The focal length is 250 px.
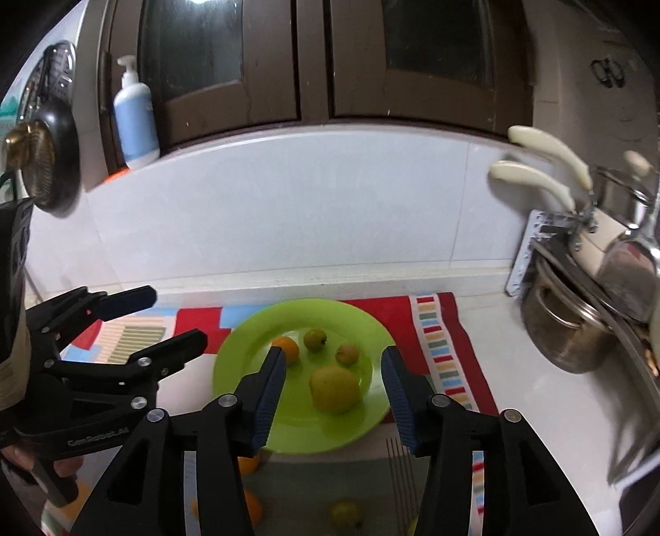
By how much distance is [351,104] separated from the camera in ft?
0.928

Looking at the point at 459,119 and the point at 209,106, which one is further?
the point at 459,119

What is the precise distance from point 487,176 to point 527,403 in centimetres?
30.5

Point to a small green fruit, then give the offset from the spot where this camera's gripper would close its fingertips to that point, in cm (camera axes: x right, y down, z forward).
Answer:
[314, 340], offset (-2.4, 3.3, 17.2)

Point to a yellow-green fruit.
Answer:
(347, 513)

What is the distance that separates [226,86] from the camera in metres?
0.253

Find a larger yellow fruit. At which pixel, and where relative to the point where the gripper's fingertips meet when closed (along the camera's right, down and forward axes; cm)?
[334,389], offset (0.0, 6.1, 9.3)

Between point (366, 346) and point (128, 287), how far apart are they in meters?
0.438

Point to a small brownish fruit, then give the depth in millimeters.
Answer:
(347, 353), 286 millimeters

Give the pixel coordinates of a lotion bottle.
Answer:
(136, 120)

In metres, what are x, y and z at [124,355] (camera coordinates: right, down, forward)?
(-0.338, 0.117, 0.294)

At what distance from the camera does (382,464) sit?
195 mm

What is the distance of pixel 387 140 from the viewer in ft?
0.857

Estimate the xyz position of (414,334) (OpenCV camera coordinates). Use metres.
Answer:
(0.110, 0.069, 0.328)

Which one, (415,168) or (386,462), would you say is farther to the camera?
(415,168)

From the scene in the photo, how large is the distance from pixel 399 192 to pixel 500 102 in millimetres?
260

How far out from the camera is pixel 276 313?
348 mm

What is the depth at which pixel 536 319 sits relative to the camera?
0.925 ft

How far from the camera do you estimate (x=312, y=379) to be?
9.20 inches

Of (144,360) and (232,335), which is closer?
(144,360)

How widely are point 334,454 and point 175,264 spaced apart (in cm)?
34.5

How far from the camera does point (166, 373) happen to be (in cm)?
10.5

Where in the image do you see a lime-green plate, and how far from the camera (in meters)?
(243, 355), 0.296 meters
